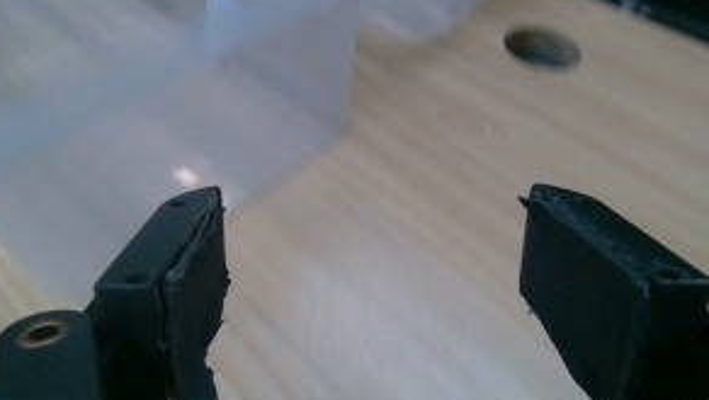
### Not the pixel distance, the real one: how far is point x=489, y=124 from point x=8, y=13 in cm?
31.4

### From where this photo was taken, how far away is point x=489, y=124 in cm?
29.2

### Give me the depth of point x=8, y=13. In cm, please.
33.1

